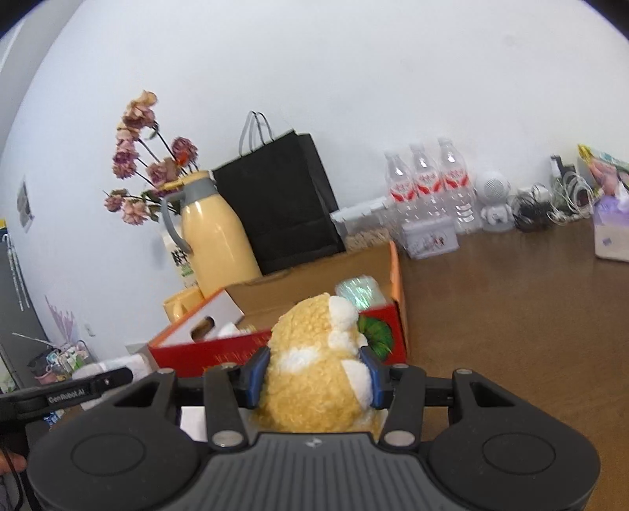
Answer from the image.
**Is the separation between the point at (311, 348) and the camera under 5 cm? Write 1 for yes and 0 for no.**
0

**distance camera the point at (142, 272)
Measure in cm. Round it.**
roughly 102 cm

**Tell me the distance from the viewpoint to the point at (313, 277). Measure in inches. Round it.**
roughly 20 in

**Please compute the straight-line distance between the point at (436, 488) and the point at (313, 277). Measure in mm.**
roughly 468 mm

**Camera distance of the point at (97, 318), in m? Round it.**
roughly 1.29 m

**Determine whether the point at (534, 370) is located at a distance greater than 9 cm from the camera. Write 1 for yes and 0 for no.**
1

